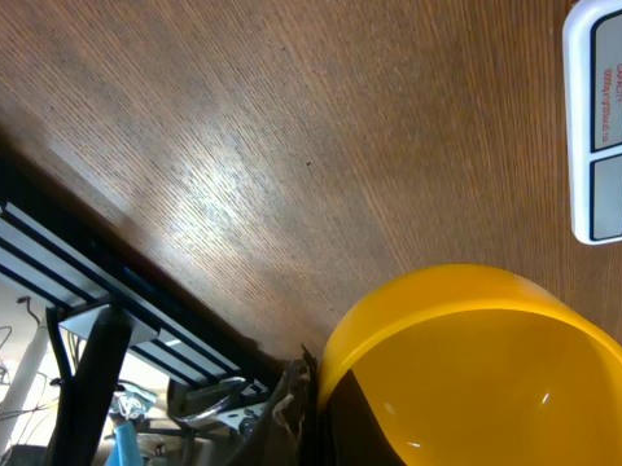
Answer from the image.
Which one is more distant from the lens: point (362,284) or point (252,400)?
point (252,400)

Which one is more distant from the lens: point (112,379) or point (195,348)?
point (195,348)

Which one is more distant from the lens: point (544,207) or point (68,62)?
point (544,207)

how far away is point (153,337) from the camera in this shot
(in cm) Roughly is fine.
30 centimeters

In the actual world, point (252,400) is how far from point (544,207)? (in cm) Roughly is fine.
29 centimeters

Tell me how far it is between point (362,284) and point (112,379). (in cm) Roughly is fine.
17 centimeters

